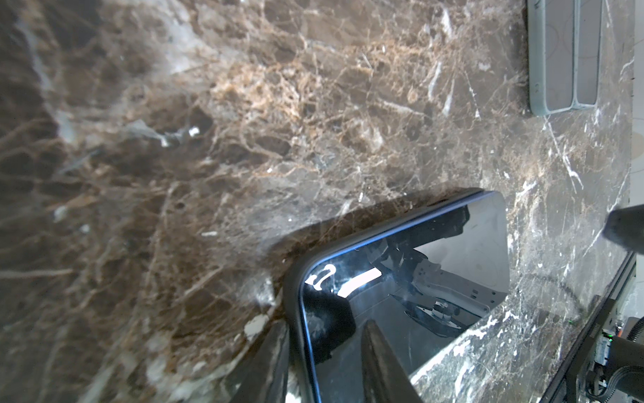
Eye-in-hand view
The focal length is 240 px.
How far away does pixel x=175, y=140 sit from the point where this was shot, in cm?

7.6cm

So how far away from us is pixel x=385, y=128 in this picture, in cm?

12.1cm

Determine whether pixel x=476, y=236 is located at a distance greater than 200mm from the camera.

no

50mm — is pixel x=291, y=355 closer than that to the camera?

no

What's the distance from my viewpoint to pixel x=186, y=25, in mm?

76mm

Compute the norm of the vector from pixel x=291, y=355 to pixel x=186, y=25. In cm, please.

11.9cm

